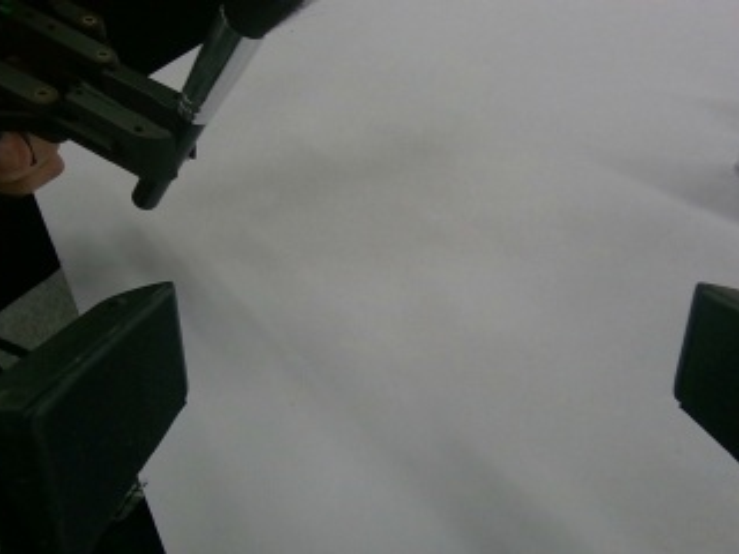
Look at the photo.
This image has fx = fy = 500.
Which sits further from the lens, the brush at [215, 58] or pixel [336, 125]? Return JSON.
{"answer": "pixel [336, 125]"}
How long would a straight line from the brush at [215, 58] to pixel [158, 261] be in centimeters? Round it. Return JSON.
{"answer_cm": 20}
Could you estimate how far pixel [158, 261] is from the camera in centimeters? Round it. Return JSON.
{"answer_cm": 32}
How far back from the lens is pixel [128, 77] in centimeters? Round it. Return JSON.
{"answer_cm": 20}
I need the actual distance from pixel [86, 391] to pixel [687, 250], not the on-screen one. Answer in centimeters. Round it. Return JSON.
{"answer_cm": 23}
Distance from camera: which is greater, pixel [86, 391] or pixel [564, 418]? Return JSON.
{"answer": "pixel [564, 418]"}
